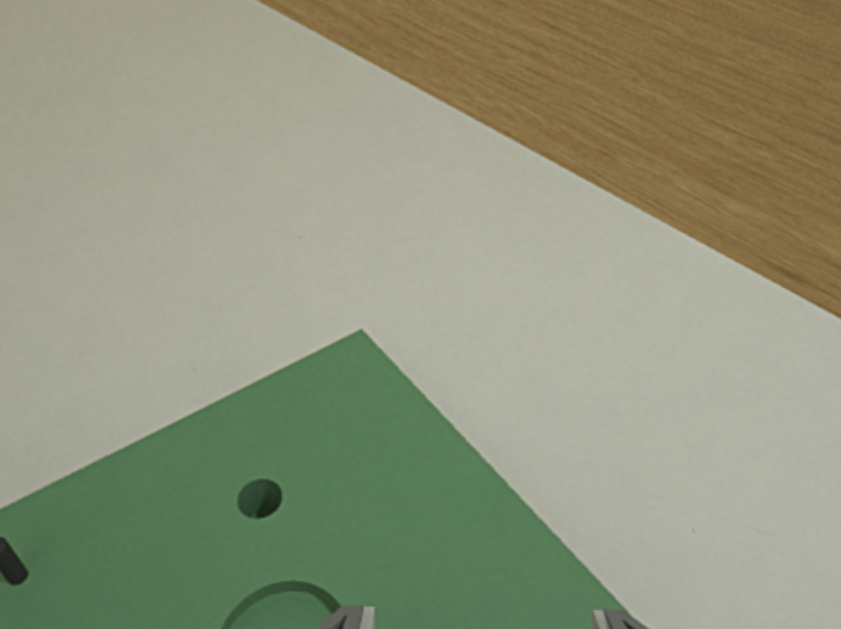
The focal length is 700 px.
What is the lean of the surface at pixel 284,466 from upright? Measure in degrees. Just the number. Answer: 90
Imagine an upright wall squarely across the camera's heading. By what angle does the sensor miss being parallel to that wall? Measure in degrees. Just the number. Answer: 46
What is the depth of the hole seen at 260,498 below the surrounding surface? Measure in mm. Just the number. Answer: 19
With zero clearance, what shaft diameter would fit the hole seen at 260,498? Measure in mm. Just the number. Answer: 13
